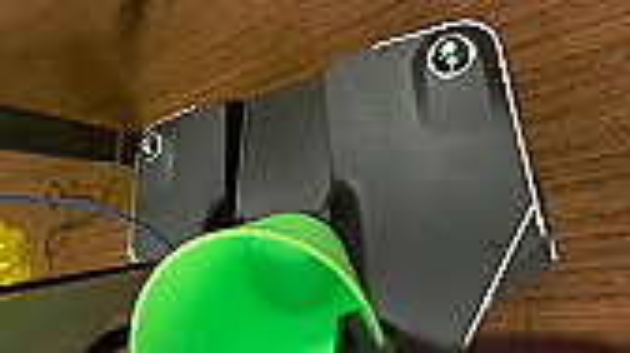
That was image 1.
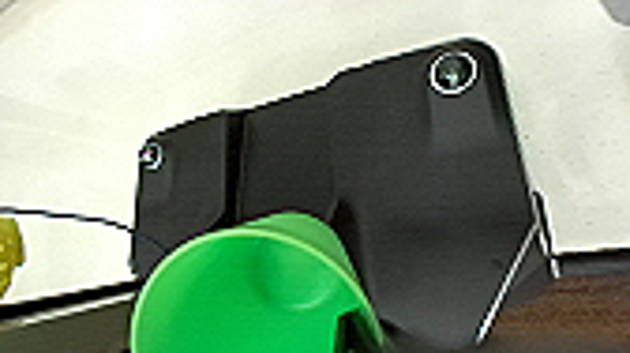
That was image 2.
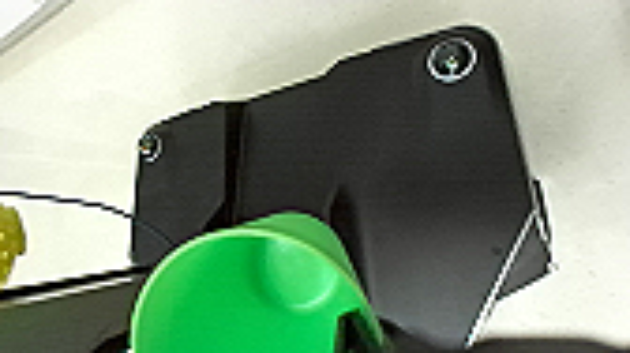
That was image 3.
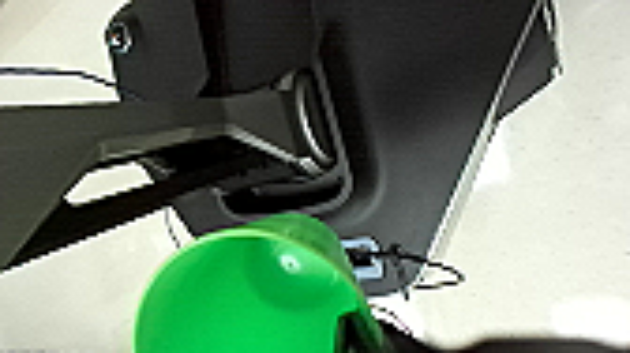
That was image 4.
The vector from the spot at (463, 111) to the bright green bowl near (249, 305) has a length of 0.300 m.
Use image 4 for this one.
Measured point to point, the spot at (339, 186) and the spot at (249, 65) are 0.243 m apart.
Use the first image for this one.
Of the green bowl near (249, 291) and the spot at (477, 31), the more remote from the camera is the spot at (477, 31).
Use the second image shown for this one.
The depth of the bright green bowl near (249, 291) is 0.176 m.
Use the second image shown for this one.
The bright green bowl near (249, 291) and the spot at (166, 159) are 0.528 m apart.
